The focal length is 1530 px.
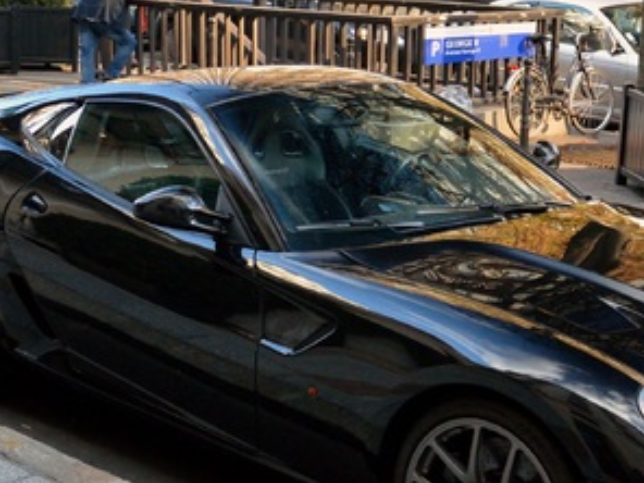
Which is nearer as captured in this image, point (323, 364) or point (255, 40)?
point (323, 364)

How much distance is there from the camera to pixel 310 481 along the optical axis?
4.91 m

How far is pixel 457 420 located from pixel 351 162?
4.72ft

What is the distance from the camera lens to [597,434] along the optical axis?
407 centimetres

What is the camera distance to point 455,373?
4.37 m

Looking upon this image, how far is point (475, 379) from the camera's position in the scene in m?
4.31

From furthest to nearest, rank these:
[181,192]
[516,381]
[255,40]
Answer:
[255,40] > [181,192] > [516,381]

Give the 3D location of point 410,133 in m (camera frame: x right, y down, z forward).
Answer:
(0.34, -0.41, 5.84)

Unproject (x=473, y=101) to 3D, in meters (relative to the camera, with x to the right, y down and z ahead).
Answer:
(1.55, -1.44, 15.72)

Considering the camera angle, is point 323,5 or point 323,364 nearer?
point 323,364

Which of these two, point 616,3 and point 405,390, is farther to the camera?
point 616,3

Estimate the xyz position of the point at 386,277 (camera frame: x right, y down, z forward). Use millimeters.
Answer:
(204, 114, 4858)

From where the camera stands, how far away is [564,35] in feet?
56.4

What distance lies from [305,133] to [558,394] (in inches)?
70.3

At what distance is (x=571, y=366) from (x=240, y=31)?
12028mm

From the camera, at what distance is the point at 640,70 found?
47.2ft

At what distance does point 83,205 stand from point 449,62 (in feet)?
30.4

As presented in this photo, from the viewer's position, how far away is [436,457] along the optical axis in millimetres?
4465

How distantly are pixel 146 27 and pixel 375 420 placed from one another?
1361 cm

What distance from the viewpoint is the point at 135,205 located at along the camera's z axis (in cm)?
530

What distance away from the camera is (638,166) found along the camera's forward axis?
41.3ft

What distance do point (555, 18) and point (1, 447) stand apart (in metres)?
11.5

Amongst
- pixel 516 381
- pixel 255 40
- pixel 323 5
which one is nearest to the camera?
pixel 516 381
